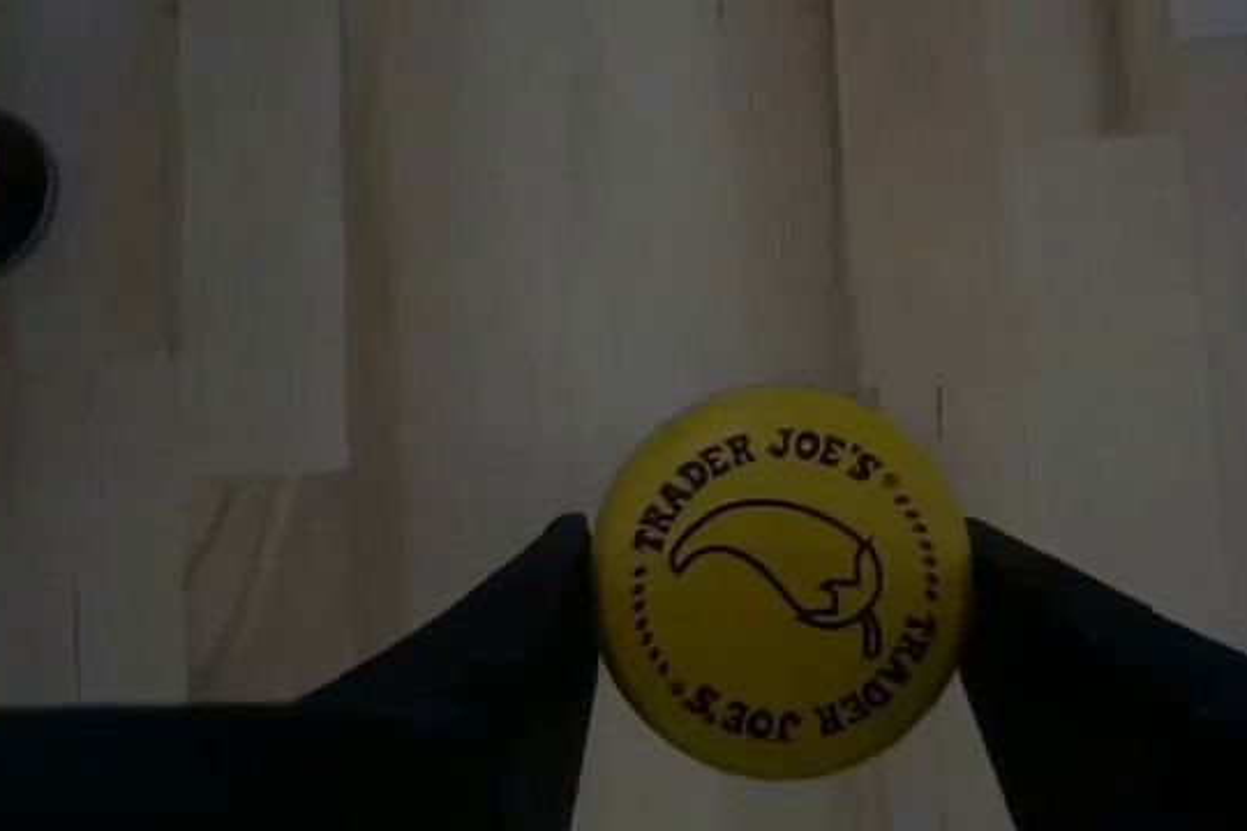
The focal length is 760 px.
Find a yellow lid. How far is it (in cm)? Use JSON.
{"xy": [783, 552], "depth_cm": 9.1}
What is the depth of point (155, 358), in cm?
20.6
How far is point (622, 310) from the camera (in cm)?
20.5
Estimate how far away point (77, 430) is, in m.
0.205
